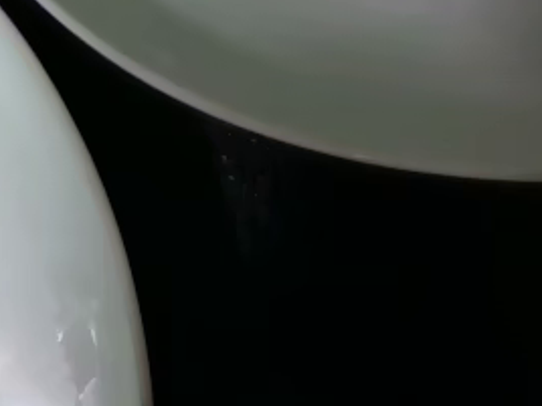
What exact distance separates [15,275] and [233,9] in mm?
56

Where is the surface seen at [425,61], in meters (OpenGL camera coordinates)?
(0.020, 0.019, -0.096)

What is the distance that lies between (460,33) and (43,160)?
6.5cm

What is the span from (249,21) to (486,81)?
33mm

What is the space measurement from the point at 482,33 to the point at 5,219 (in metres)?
0.078

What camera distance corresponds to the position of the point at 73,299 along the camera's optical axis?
0.104 m

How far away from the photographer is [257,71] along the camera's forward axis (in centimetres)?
9.4

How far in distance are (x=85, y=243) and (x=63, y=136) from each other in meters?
0.018

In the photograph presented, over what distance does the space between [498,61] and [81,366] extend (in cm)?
7.6

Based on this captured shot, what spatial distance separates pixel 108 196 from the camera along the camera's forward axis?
108mm

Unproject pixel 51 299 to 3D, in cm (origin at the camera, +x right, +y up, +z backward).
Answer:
(-3.7, -1.6, -10.5)

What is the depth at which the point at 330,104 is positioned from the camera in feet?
0.301

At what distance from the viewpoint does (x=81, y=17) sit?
0.302 feet

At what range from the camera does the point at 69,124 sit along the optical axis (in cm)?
10.5

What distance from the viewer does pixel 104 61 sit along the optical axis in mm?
108

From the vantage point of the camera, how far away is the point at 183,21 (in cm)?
9.7

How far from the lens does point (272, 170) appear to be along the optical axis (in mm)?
106

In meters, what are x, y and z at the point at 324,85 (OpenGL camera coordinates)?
(0.007, 0.016, -0.093)
